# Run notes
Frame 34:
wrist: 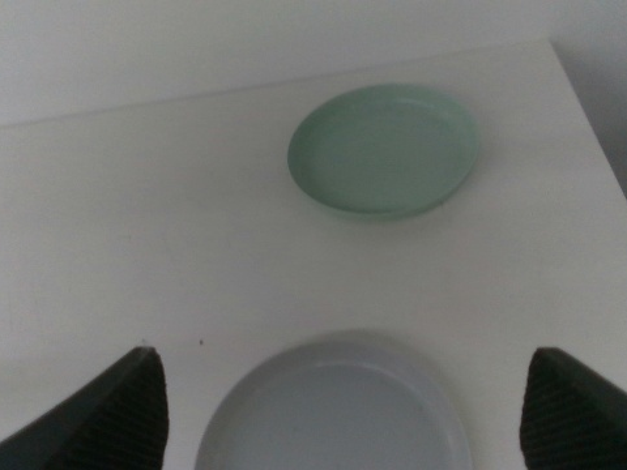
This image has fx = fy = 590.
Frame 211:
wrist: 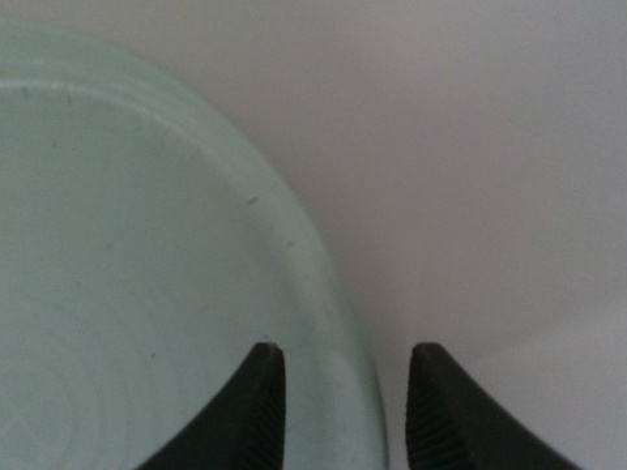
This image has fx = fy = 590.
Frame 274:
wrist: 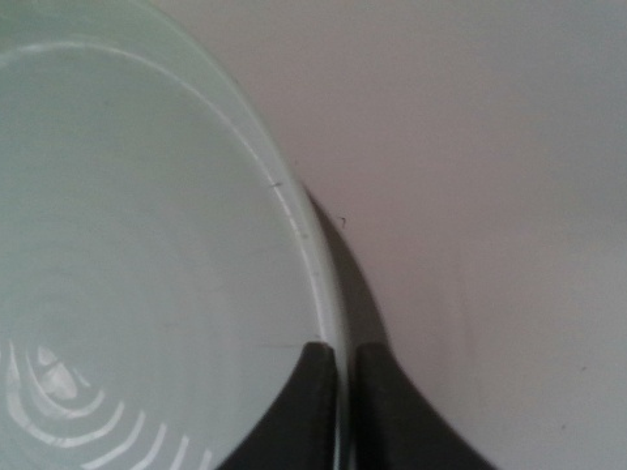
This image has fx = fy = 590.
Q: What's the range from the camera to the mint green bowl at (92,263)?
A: The mint green bowl at (92,263) sits about 0.190 meters away.
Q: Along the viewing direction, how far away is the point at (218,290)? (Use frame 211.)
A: 0.138 meters, roughly.
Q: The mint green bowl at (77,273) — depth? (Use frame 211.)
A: Estimated at 0.145 meters.
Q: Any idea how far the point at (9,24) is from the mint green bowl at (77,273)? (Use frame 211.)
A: I get 0.069 meters.
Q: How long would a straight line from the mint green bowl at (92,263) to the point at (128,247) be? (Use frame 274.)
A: About 0.015 meters apart.
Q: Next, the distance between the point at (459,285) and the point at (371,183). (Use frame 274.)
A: Estimated: 0.036 meters.
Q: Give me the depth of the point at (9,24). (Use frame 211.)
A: About 0.154 meters from the camera.
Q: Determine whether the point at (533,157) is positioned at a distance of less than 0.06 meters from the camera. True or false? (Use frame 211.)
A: False
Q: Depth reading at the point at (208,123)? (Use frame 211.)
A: It's 0.140 meters away.
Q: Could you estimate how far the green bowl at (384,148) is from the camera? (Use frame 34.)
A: About 0.596 meters.
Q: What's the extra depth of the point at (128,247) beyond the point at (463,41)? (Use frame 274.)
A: Just about 0.029 meters.
